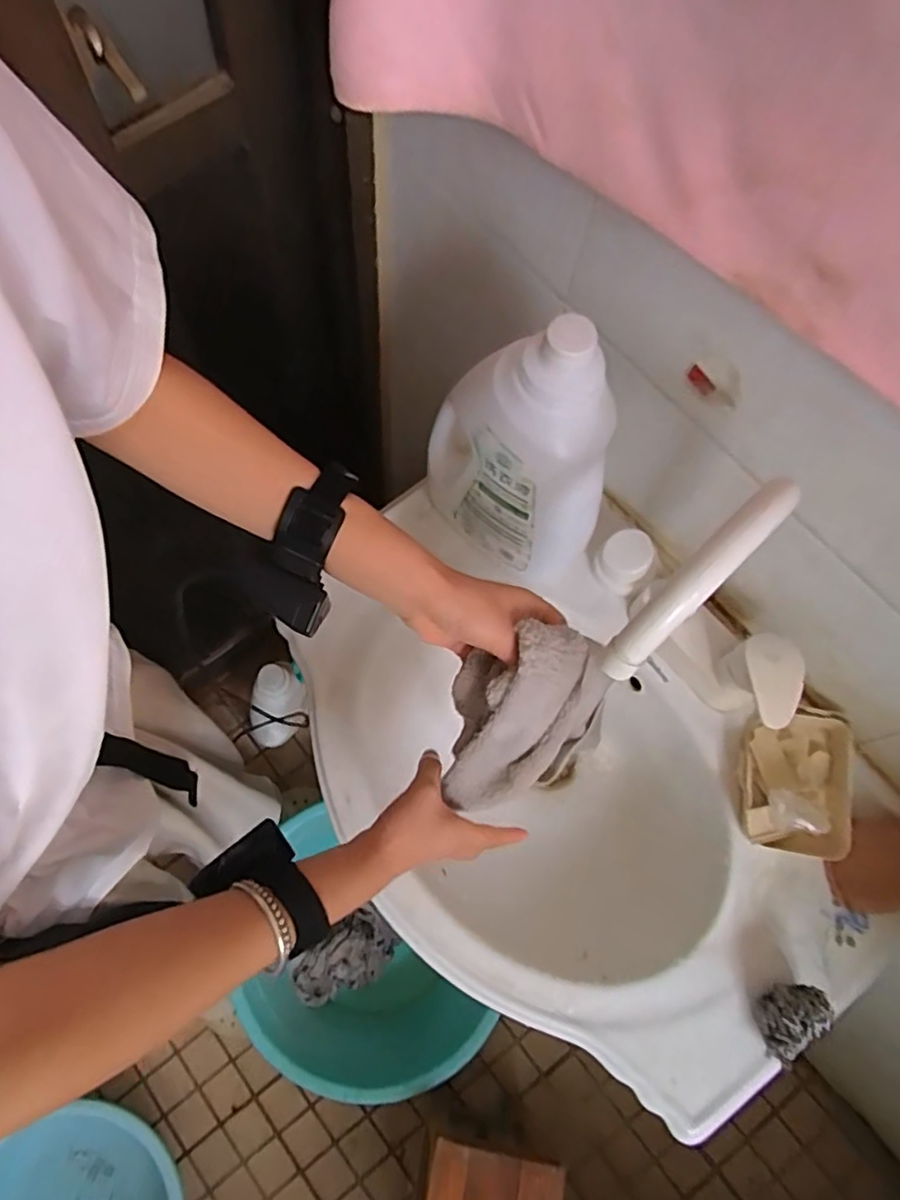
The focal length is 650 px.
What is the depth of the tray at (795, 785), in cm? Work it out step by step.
Edge pixels: (807, 708), (807, 857)
Actual span ~ 13.0 cm
Apparent span = 857 - 708 = 149 px
Distance from the camera = focal length * actual span / apparent span = 650 * 13.0 / 149 = 56.7 cm
